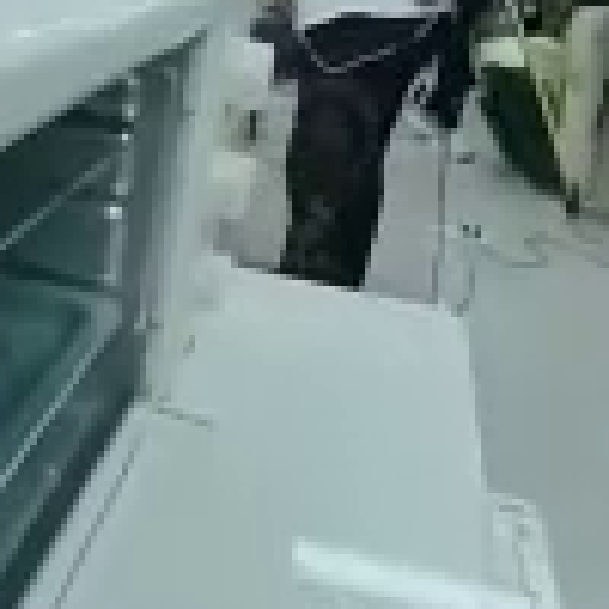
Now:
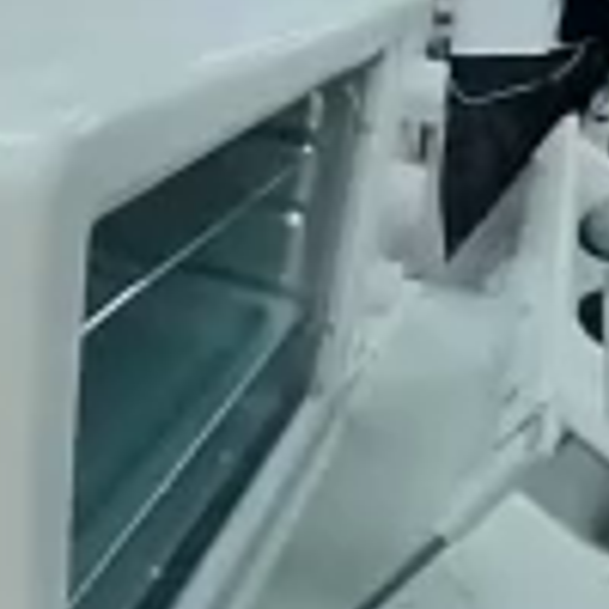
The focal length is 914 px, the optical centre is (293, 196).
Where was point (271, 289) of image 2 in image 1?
[92, 288]
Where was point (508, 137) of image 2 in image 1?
[363, 110]
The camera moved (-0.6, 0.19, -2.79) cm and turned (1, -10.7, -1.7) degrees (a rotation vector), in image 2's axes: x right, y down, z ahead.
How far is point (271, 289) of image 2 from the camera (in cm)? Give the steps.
In image 1: (92, 288)
Lens distortion: small
Corrected for the turn = (92, 288) rotated by (-1, 10.7, 1.7) degrees = (263, 298)
Parallax in y = 298 − 289 = 9 px, too small to triangulate
Depth ≈ 53.0 cm
